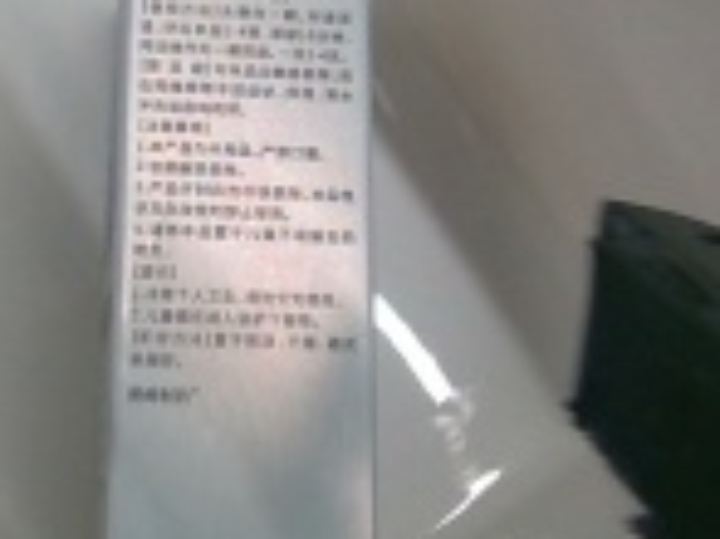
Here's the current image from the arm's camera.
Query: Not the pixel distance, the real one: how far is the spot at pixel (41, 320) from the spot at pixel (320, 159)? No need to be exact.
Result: approximately 0.10 m
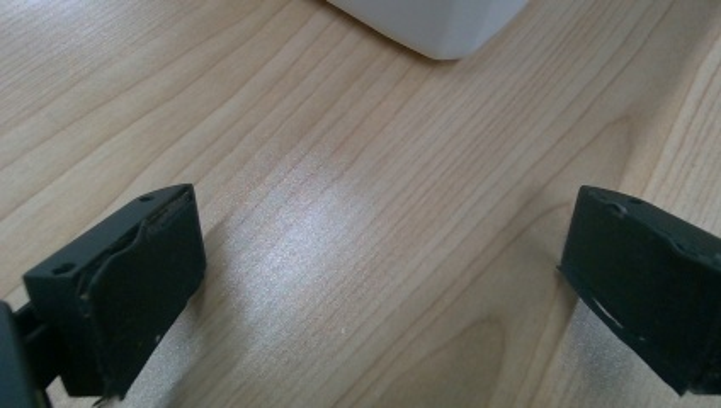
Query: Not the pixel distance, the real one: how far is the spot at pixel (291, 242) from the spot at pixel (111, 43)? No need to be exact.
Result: approximately 0.10 m
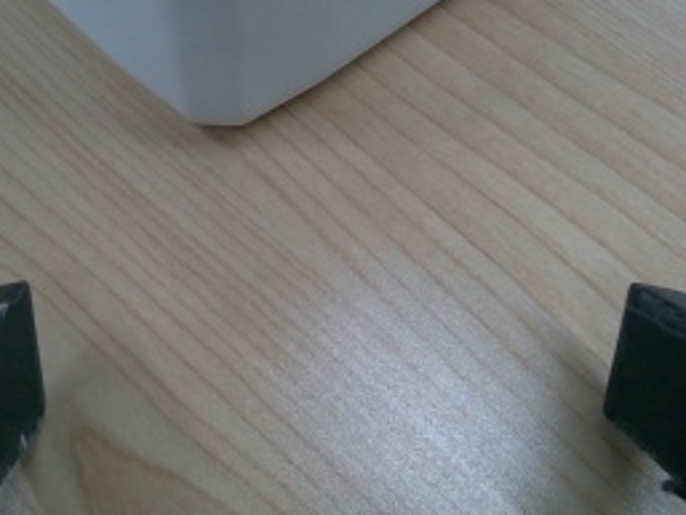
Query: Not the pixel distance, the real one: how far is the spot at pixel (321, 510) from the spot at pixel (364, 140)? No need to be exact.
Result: approximately 0.07 m
